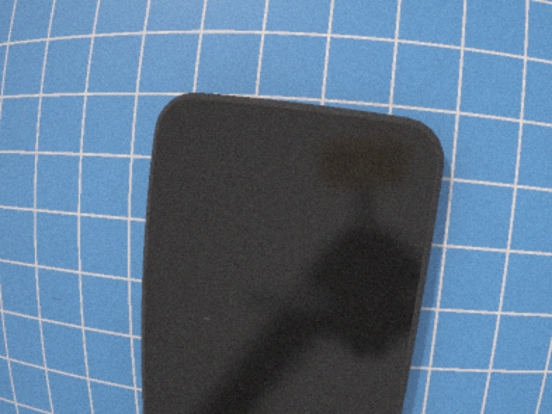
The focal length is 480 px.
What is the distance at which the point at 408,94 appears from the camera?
0.122 metres

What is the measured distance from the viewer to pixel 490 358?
4.86 inches

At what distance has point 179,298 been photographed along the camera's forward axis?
0.424 ft

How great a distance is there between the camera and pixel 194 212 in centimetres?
12.6

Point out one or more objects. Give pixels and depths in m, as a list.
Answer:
- phone [274,312]: 0.125 m

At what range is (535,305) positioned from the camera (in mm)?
120

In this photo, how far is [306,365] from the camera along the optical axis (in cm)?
12.5

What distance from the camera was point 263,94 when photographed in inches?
5.07

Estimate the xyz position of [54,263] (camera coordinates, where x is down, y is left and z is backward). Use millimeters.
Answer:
(17, 72, -145)

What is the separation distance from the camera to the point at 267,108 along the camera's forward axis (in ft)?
0.395

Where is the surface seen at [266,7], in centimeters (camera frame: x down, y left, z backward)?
(-5.5, 0.4, -12.7)

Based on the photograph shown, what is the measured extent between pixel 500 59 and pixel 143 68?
100 millimetres

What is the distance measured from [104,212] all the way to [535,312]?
5.08 inches
